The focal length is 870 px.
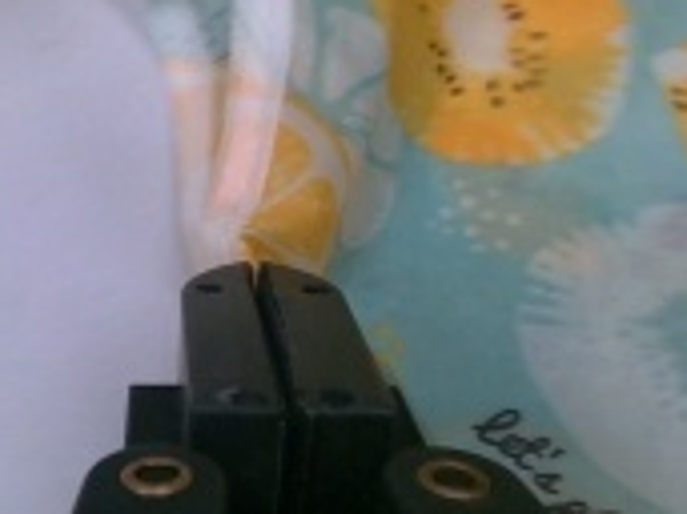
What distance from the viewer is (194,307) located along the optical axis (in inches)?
3.72

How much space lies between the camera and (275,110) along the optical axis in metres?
0.124

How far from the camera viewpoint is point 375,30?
0.469 feet

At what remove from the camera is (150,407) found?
88 millimetres

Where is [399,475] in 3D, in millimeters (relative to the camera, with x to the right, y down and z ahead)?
(4, 18, 73)

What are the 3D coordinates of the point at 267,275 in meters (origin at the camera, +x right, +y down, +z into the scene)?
(-0.009, 0.002, 0.104)

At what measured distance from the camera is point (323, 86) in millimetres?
132

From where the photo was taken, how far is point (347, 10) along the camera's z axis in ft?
0.464

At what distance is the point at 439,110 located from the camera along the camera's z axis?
0.472ft

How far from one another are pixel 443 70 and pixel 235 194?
0.048m

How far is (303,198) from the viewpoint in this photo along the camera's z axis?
12.0 cm

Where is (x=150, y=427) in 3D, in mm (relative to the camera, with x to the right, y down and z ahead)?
(-19, 17, 86)

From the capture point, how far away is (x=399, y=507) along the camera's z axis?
6.9cm
